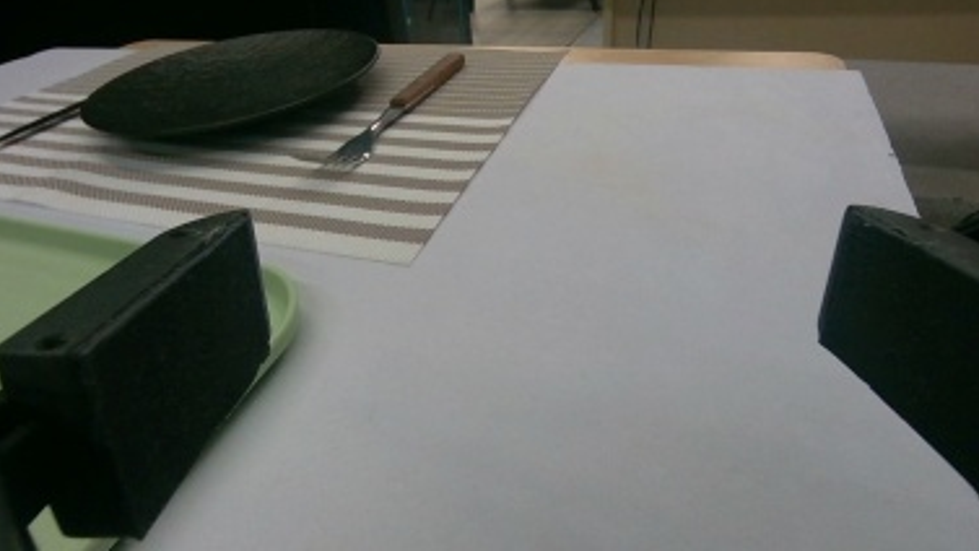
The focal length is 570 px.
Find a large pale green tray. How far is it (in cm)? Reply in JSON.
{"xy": [24, 261], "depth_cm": 26.7}
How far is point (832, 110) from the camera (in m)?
0.330
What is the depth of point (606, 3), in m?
1.498
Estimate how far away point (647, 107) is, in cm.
35.7
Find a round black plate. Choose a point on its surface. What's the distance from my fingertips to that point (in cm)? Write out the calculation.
Where the fingertips would meet: at (547, 272), depth ≈ 11.2 cm
Round black plate: at (222, 84), depth ≈ 44.2 cm
Ahead = object depth - fingertip depth = 44.2 - 11.2 = 33.0 cm
Right of the fingertips ≈ -23.0 cm
Down from the fingertips ≈ -12.8 cm
Straight-line distance = sqrt(ahead^2 + right^2 + down^2) = sqrt(33.0^2 + (-23.0)^2 + (-12.8)^2) = 42.2 cm
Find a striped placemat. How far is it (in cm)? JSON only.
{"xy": [364, 214], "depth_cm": 28.2}
